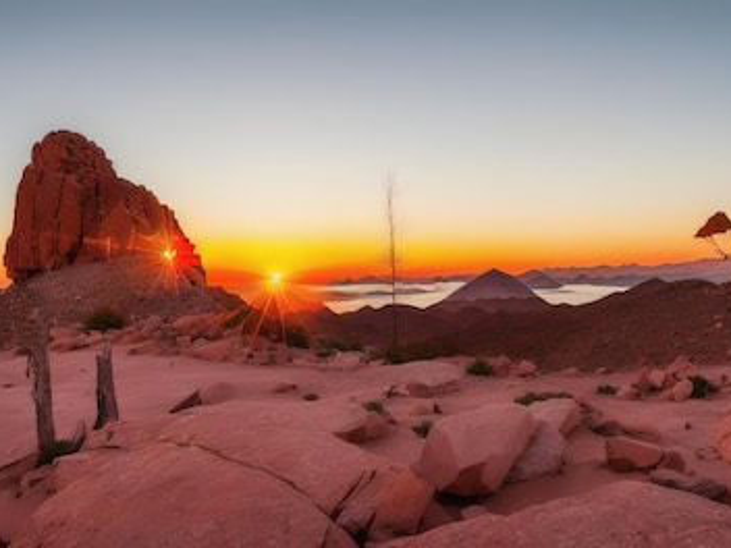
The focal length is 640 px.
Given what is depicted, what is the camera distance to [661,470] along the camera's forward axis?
6.71 meters

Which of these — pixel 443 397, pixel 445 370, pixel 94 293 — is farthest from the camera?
pixel 94 293

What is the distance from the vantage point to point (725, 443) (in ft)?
21.6

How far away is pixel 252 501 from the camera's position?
5.53m

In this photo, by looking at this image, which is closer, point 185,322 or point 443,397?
point 443,397

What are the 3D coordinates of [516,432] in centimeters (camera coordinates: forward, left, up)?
(746, -173, -183)

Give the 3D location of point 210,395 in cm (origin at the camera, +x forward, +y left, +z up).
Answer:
(1327, 324, -253)

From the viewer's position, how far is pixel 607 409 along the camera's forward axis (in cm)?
1298

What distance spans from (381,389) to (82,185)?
3733cm

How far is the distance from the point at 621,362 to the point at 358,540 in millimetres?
21462

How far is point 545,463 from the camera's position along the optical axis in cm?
750

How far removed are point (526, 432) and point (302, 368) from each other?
13.1 metres

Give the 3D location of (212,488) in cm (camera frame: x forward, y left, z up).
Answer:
(584, 141, -197)

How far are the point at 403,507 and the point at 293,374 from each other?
13.0 meters

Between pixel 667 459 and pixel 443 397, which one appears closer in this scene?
pixel 667 459

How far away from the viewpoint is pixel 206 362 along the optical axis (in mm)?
20867

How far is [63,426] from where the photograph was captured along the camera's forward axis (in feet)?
38.3

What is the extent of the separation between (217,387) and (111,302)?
2510 cm

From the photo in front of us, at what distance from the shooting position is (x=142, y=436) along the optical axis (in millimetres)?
8467

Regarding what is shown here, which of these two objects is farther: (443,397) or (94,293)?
(94,293)

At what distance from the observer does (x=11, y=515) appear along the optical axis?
786cm

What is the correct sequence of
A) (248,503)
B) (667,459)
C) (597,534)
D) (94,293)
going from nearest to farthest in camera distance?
(597,534), (248,503), (667,459), (94,293)

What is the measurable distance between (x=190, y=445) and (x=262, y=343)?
587 inches
